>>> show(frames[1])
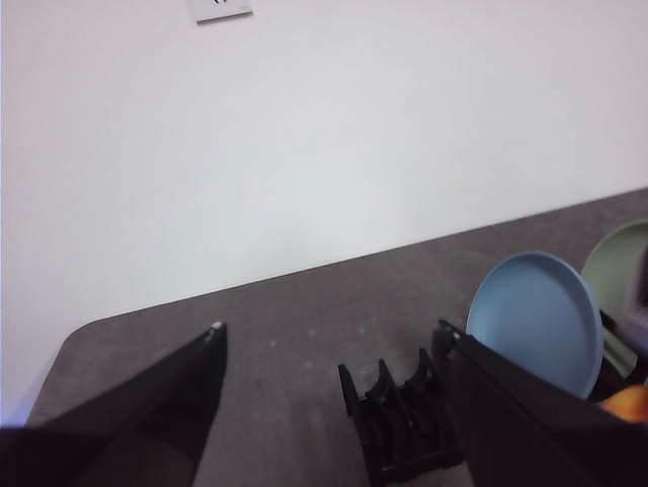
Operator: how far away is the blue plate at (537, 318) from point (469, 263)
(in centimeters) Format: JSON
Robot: {"estimate_cm": 31.5}
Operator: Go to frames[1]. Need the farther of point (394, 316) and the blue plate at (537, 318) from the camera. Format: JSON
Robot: {"estimate": "point (394, 316)"}
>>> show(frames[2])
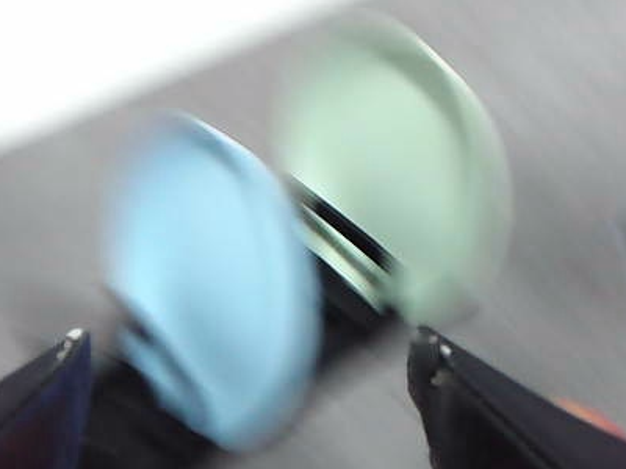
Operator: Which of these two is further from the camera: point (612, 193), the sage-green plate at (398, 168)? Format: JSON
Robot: {"estimate": "point (612, 193)"}
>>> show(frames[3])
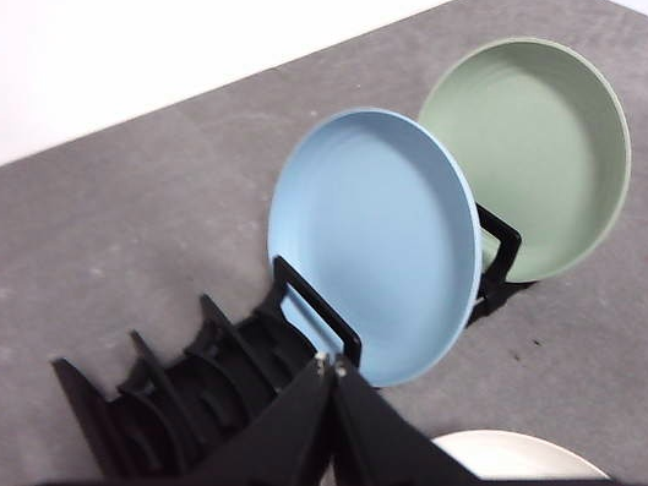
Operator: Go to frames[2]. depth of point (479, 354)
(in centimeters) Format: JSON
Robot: {"estimate_cm": 55.0}
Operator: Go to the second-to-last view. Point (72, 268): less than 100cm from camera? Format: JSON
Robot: {"estimate": true}
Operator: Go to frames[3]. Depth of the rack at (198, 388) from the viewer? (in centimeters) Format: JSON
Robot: {"estimate_cm": 42.0}
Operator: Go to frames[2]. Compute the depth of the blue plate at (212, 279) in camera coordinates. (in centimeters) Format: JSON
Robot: {"estimate_cm": 50.7}
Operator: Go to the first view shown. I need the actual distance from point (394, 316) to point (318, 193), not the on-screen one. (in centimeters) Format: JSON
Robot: {"estimate_cm": 27.8}
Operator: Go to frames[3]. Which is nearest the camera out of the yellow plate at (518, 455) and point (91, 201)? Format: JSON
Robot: {"estimate": "yellow plate at (518, 455)"}
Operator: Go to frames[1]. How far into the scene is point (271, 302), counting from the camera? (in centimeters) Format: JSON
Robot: {"estimate_cm": 84.3}
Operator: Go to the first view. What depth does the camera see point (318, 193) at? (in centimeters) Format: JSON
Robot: {"estimate_cm": 87.2}
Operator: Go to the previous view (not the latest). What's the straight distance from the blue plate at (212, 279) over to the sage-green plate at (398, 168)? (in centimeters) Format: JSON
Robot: {"estimate_cm": 16.7}
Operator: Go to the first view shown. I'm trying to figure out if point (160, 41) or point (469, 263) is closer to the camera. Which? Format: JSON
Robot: {"estimate": "point (160, 41)"}
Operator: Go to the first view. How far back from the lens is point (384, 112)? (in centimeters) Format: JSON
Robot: {"estimate_cm": 83.3}
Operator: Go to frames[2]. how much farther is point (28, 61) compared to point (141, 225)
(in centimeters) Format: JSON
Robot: {"estimate_cm": 23.1}
